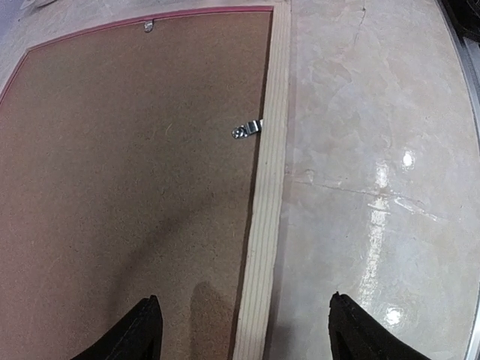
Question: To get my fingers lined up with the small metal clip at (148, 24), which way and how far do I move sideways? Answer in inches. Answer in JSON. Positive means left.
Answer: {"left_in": 3.3}

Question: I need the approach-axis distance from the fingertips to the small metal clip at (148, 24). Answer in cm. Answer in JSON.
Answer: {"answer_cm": 18.6}

